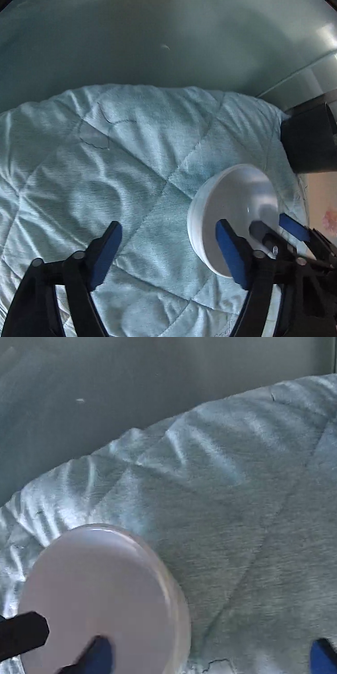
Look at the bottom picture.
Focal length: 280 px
the spot at pixel (233, 521) depth estimate	15.5 cm.
camera range to the spot at pixel (87, 580)	13.0 cm.
the spot at pixel (249, 351) depth value	30.6 cm.
